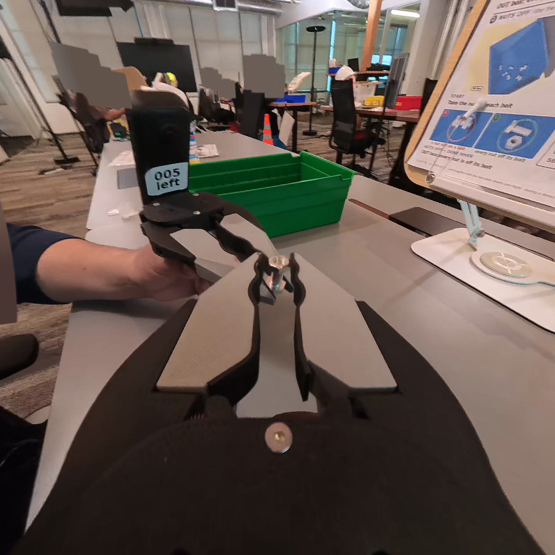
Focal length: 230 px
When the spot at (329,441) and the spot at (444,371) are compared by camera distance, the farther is the spot at (444,371).
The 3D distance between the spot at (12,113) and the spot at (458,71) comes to 7388 mm.
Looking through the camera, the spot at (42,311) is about 1369 mm away.
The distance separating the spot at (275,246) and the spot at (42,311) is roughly 1684 mm.
